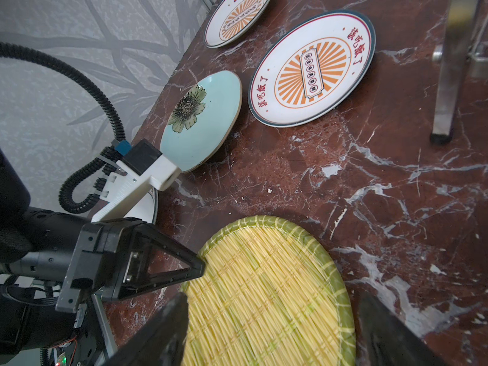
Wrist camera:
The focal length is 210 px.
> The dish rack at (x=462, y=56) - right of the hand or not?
yes
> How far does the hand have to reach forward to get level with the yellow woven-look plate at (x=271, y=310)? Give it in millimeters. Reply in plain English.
Moving straight along its axis, the tool tip reaches the level of the yellow woven-look plate at (x=271, y=310) after 60 millimeters.
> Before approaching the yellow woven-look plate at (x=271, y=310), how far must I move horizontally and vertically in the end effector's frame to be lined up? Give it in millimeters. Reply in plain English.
The in-plane displacement from the gripper axis to the yellow woven-look plate at (x=271, y=310) amounts to 1 millimeter to the left and 96 millimeters down.
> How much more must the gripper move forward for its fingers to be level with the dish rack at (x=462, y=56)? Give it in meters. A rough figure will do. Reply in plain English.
Along the gripper's pointing direction, the dish rack at (x=462, y=56) lies ahead of the fingertips by 0.07 meters.
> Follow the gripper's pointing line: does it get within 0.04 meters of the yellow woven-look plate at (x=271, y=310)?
no
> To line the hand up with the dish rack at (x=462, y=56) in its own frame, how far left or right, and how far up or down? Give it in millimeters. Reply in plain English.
The sideways and vertical offset from the gripper's axis to the dish rack at (x=462, y=56) is 108 millimeters right and 96 millimeters up.
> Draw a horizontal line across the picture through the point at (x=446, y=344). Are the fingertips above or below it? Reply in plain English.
The fingertips appear above the point at (x=446, y=344) in the picture.
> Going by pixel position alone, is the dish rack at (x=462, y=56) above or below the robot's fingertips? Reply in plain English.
The dish rack at (x=462, y=56) appears above the robot's fingertips in the photo.
